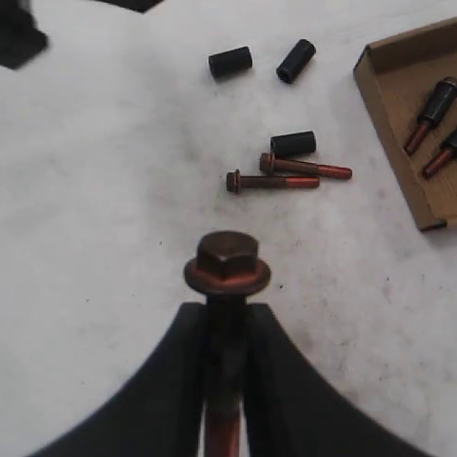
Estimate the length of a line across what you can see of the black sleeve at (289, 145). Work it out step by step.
Real span ≈ 3.5 cm
Endpoints: (271, 148), (315, 141)
Span in the image = √((315 - 271)² + (148 - 141)²) = 45 px
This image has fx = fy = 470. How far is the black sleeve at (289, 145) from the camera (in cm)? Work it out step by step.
Depth = focal length · real span / span in the image = 470 · 3.5 / 45 = 36.6 cm
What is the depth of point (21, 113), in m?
0.39
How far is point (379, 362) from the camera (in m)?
0.35
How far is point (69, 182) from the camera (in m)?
0.37
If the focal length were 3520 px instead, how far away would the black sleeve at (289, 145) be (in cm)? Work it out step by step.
Depth = focal length · real span / span in the image = 3520 · 3.5 / 45 = 273.8 cm
